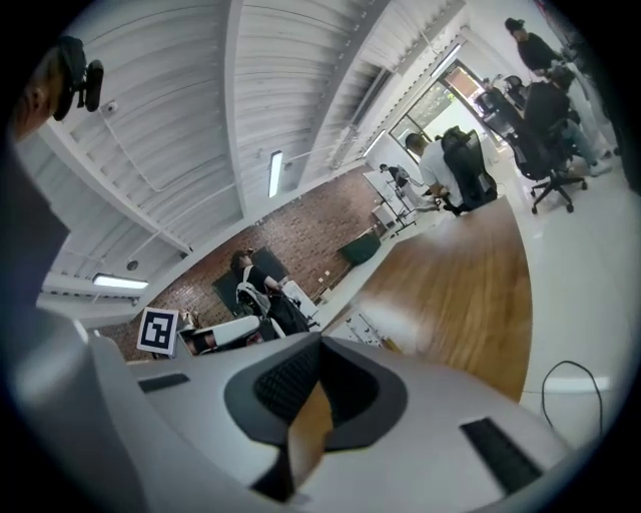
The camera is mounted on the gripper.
distance from camera to the point at (299, 200) = 4.17m
spatial distance the point at (393, 124) to the point at (336, 221) = 4.23m
the point at (336, 221)-the point at (246, 196) closer to camera = the point at (246, 196)
